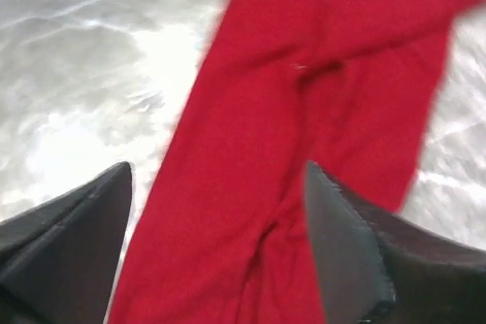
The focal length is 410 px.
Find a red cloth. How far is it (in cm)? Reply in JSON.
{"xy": [322, 68], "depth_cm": 41.9}
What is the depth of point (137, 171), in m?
0.412
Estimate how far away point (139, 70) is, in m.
0.437
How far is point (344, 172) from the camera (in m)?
0.395
